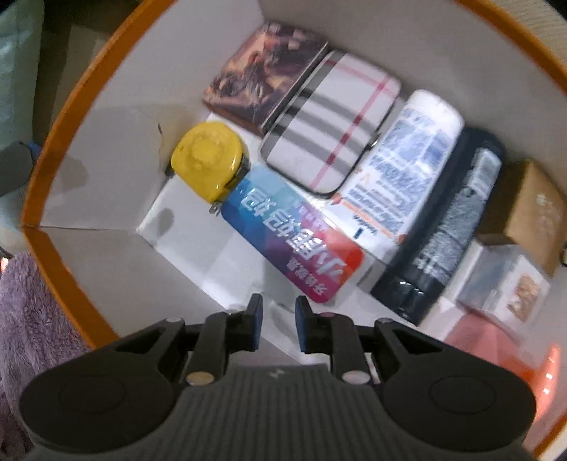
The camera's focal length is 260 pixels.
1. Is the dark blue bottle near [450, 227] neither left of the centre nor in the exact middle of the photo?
Yes
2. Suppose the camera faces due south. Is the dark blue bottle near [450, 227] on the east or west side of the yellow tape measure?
West
